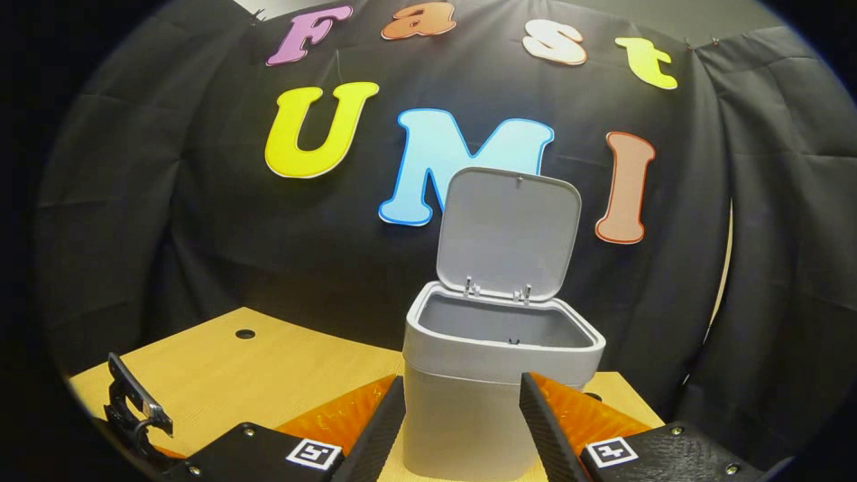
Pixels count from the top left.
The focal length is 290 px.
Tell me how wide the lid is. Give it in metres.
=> 0.185m.
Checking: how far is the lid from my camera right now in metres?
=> 0.380m.
